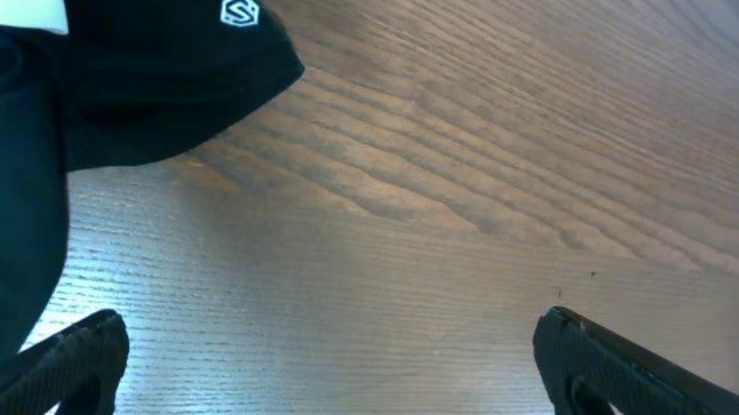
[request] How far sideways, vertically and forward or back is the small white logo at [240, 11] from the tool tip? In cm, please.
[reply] left 4.2 cm, up 5.4 cm and forward 14.1 cm
